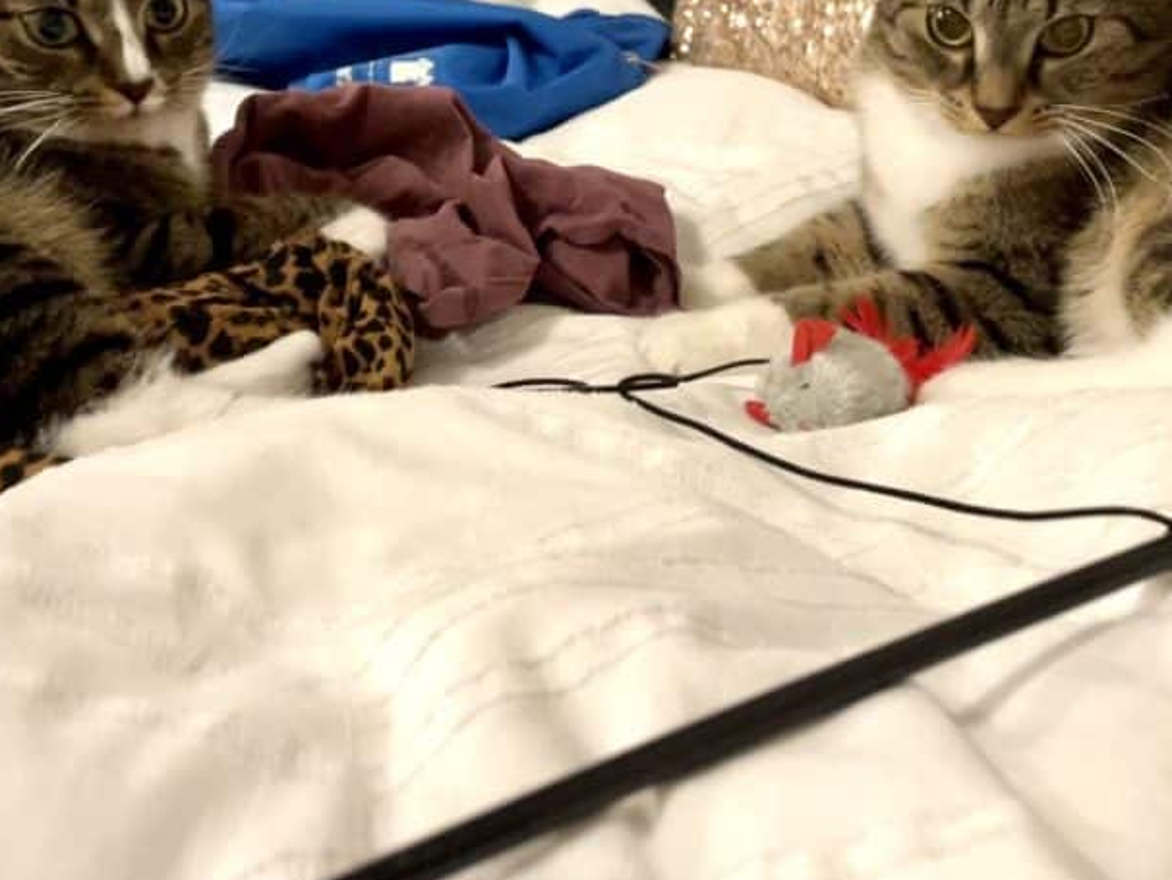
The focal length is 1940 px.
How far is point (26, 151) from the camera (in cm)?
73.7
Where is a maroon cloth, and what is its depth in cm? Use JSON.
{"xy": [463, 204], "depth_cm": 80.0}
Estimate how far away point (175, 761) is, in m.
0.493
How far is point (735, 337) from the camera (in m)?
0.740
